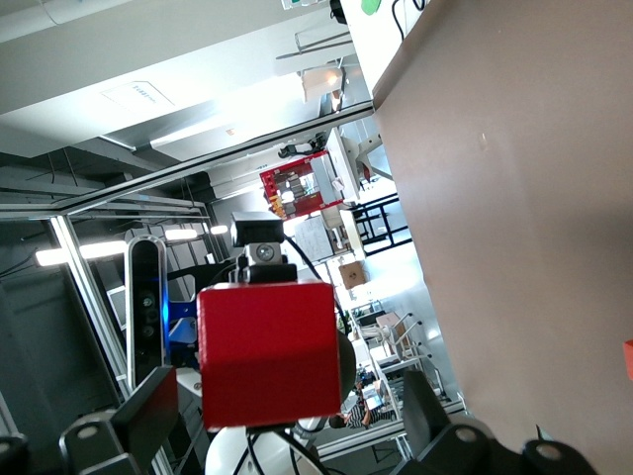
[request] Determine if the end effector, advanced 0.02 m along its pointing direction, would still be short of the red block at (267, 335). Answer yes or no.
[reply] No.
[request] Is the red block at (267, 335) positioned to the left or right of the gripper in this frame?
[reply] Left.
